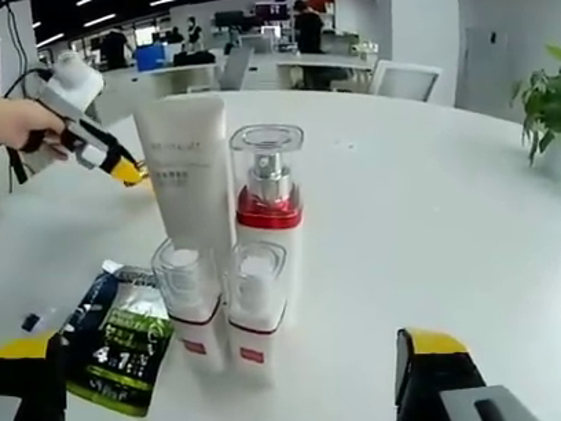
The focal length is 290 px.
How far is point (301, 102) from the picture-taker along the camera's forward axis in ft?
3.021

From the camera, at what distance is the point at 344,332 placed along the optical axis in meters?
0.236

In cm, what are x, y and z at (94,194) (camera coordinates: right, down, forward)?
(-32.4, -2.8, 43.5)

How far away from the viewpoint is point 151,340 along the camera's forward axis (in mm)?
216

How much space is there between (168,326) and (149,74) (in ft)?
8.889

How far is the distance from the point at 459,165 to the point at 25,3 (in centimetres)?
569.6

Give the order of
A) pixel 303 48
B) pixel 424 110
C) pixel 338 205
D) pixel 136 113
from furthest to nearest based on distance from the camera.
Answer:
pixel 303 48 → pixel 424 110 → pixel 338 205 → pixel 136 113

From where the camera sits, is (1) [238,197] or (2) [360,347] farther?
(2) [360,347]

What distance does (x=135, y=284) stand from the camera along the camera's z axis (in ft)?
0.883

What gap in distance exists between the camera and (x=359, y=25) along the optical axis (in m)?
4.868

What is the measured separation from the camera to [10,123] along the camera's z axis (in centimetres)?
22.6

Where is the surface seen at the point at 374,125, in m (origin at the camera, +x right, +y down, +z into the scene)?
(0.254, -0.218, 0.718)

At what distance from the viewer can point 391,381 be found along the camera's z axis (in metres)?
0.192

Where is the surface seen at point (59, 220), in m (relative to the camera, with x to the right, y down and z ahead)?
(-0.347, 0.018, 0.365)

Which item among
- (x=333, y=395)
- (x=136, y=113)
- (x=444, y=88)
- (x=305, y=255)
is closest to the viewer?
(x=136, y=113)

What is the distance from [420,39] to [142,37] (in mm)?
5097

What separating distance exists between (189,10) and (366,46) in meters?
3.443

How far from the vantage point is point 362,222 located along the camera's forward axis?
370 mm

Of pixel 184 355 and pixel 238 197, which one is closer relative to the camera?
pixel 238 197

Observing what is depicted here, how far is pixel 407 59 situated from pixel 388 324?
278.0cm

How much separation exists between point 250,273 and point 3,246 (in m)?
0.449

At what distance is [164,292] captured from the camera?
0.146 metres

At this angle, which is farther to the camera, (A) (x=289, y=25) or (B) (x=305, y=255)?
(A) (x=289, y=25)
